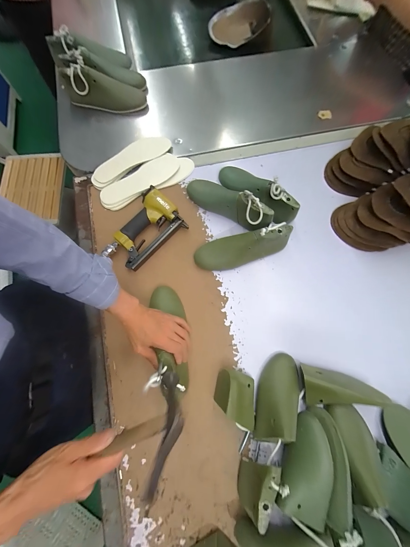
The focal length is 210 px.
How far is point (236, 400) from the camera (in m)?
0.40
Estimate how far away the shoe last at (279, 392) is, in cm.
41.2
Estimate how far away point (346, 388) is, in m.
0.38
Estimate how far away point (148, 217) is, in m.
0.50
